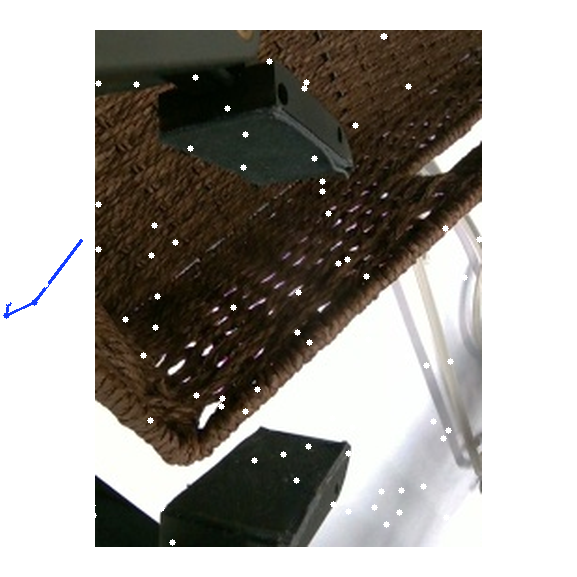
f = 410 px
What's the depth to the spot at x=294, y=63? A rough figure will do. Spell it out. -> Twenty-three centimetres
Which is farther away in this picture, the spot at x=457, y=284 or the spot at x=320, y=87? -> The spot at x=457, y=284
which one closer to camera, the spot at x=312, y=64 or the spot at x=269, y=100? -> The spot at x=269, y=100
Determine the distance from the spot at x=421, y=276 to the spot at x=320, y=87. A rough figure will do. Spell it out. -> Seventeen centimetres
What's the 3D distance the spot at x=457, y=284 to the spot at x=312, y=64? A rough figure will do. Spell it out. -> Twenty-two centimetres
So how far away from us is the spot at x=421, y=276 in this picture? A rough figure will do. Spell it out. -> Thirty-three centimetres
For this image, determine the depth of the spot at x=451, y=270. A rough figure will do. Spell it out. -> Thirty-five centimetres
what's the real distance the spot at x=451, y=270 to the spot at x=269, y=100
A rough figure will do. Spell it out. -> Thirty-one centimetres
